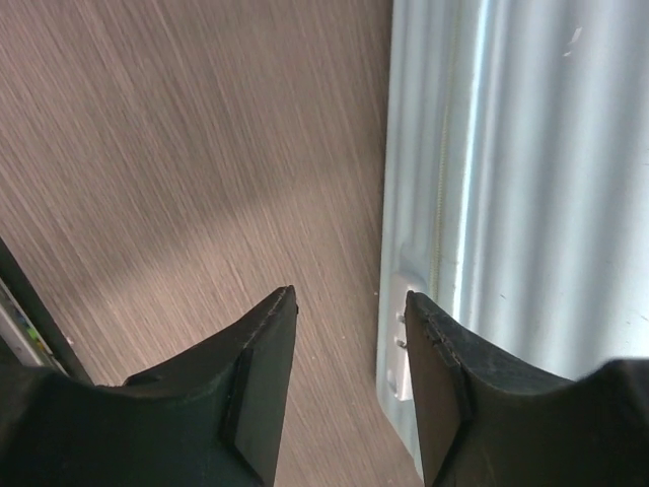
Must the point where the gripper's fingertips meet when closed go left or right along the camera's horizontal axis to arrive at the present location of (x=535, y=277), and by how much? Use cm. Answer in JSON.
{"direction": "right", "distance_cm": 7.7}

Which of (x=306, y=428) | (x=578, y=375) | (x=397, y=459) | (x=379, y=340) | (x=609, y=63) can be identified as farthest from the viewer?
(x=397, y=459)

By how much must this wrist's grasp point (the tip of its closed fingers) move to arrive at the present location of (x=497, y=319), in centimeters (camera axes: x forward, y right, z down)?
(4.3, 7.0, 1.6)

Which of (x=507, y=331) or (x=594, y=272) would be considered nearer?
(x=594, y=272)

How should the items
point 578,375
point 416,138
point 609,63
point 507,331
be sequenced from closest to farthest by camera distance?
1. point 609,63
2. point 578,375
3. point 507,331
4. point 416,138

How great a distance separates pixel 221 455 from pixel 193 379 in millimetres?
13

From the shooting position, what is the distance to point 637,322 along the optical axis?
0.448 ft

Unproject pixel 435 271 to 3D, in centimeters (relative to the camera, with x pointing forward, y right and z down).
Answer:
(23.6, 6.1, 1.5)

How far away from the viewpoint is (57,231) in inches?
11.25

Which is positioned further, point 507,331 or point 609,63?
point 507,331

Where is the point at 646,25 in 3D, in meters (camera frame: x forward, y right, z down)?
(0.123, 0.096, -0.065)

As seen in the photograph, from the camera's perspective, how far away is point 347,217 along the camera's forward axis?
0.34 metres

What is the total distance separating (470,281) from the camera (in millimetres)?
207

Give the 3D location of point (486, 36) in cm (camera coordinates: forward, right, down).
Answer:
(18.4, 7.0, -9.0)

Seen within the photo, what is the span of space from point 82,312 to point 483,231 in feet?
0.86

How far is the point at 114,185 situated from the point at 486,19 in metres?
0.24

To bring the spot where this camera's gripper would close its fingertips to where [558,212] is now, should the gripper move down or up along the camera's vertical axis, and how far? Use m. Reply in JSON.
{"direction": "up", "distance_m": 0.030}

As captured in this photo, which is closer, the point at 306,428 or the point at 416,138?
the point at 416,138

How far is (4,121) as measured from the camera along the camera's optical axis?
263mm

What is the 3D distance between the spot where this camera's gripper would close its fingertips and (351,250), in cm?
20.4

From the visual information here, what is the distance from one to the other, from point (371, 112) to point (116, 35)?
0.17 metres

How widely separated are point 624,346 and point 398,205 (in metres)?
0.18

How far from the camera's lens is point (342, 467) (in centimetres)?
40.7

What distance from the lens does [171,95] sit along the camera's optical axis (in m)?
0.28

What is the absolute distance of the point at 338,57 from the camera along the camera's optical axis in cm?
30.9

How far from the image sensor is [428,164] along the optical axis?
256 millimetres

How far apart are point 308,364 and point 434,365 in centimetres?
28.8
